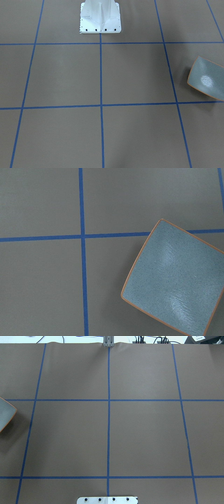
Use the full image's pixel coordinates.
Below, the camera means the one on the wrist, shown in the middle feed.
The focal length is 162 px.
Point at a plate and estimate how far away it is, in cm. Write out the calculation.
Location: (175, 283)
Endpoints: (137, 257), (219, 301)
Size in the image = √((219 − 137)² + (301 − 257)²) = 93 px
True size ≈ 21.7 cm
Depth = focal length × true size / size in the image = 162 × 21.7 / 93 = 37.8 cm
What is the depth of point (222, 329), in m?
0.424
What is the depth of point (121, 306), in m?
0.417
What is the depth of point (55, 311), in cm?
40.5
